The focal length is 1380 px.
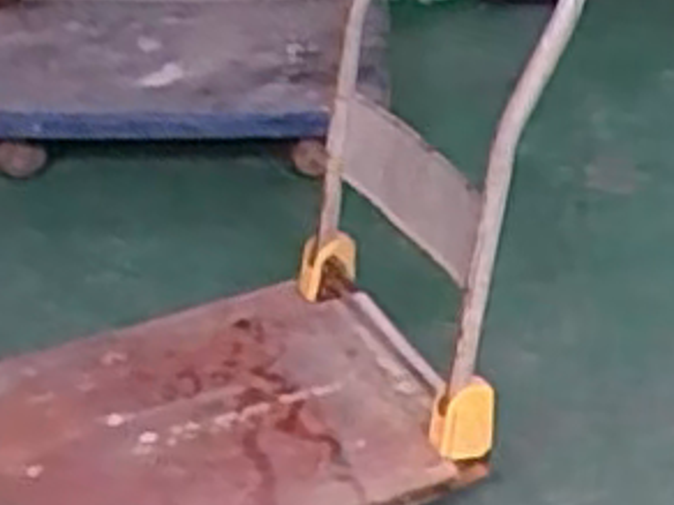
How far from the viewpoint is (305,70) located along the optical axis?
8.497 ft

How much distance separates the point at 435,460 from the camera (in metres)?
1.64

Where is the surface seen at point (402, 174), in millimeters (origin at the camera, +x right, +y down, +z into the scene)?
(84, -98, 1738)

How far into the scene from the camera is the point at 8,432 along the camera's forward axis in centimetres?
177.0

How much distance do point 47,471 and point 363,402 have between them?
0.38 m

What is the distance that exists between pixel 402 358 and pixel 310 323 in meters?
0.16

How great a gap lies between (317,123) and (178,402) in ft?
2.74

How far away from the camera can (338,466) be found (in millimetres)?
1668

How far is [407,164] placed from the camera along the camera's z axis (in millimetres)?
1711

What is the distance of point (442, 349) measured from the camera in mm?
2112

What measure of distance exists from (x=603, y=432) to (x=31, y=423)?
78.5cm

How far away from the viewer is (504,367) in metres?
2.16

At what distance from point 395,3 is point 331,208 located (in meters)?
1.11

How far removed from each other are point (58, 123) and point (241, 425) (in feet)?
3.01

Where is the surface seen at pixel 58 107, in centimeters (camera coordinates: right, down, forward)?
(-46.8, -25.0, 248.0)

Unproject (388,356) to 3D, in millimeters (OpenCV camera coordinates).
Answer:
(71, 138, 1846)

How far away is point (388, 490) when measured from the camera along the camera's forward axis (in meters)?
1.62

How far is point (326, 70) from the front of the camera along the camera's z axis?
2.58 meters
